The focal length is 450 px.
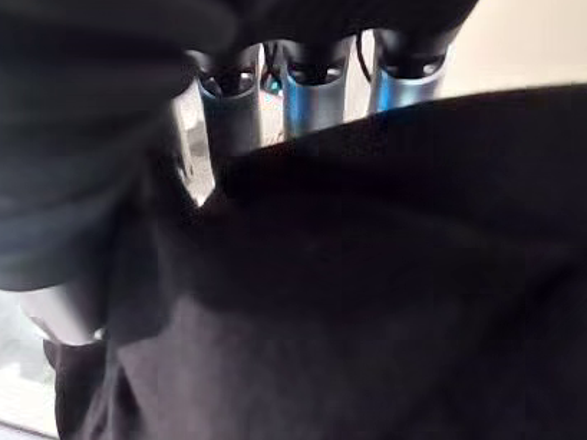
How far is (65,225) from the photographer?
75 millimetres

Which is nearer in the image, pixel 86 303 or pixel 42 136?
pixel 42 136

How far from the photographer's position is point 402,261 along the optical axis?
2.91 inches

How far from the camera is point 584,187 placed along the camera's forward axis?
70 mm

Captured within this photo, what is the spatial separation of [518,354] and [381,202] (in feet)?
0.100

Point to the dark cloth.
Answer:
(395, 340)

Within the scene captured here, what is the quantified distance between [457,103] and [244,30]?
0.124 feet

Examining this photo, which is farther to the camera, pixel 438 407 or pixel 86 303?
pixel 86 303

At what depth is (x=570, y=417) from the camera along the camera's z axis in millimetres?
60

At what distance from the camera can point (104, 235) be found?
8.4 cm

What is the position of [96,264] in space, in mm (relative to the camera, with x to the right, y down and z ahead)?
(-40, 9, 87)

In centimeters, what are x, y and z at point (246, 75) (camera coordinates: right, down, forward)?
(-1.3, -3.9, 12.5)

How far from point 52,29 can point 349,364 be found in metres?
0.057

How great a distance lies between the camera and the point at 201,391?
6.8 cm

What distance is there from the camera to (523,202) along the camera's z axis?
0.239ft

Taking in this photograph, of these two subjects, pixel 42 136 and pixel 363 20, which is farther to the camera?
pixel 363 20

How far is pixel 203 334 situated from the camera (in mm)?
71

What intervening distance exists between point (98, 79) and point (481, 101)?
0.058 metres
